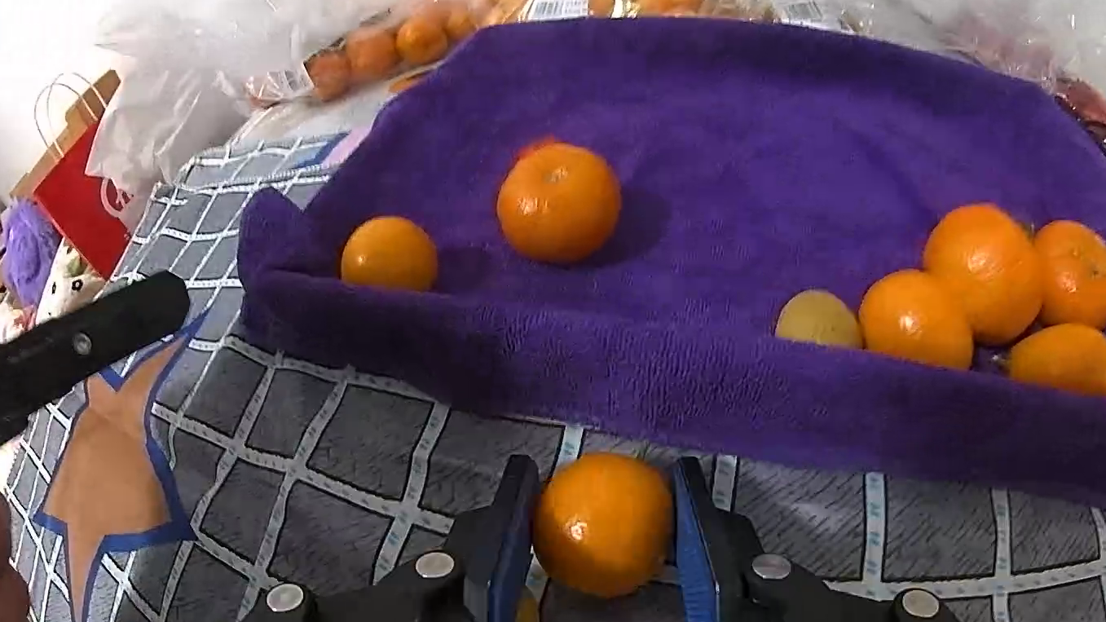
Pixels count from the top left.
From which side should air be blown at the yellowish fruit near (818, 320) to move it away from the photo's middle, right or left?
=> Left.
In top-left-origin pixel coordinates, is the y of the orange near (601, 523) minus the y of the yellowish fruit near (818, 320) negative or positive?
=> Positive.
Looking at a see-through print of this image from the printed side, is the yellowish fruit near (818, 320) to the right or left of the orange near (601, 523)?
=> Right.
